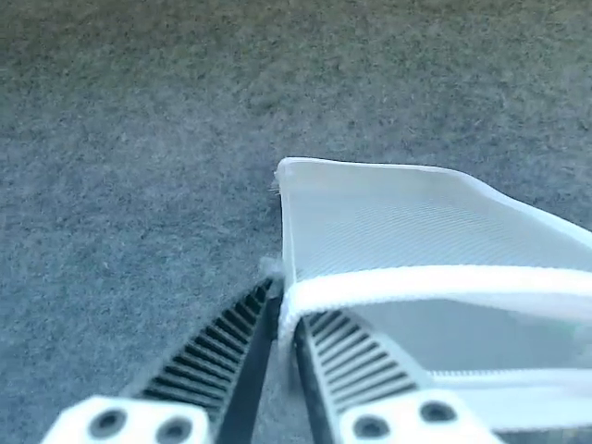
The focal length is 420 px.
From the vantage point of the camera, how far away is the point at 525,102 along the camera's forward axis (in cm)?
34.0

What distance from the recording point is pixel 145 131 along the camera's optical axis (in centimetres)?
36.3

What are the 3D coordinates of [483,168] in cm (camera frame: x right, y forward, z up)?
(14.3, 31.8, 3.9)

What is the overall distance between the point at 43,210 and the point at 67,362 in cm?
12.6

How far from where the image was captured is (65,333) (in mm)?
294

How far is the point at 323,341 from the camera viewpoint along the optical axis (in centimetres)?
9.6

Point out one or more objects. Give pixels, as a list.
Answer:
- white mesh pouch [416,232]

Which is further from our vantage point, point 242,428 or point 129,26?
point 129,26

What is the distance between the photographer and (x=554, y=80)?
34.6cm

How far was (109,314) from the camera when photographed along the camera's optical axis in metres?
0.297

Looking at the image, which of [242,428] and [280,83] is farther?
[280,83]

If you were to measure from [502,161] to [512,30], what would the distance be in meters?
0.141

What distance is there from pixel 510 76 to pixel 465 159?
94 millimetres

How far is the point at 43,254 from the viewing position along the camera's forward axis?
1.056 feet

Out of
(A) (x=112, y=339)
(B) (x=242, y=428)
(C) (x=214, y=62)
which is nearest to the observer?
(B) (x=242, y=428)

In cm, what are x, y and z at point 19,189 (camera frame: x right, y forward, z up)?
(-22.9, 35.0, 2.6)

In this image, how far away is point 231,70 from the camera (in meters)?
0.385

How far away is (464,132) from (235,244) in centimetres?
20.1
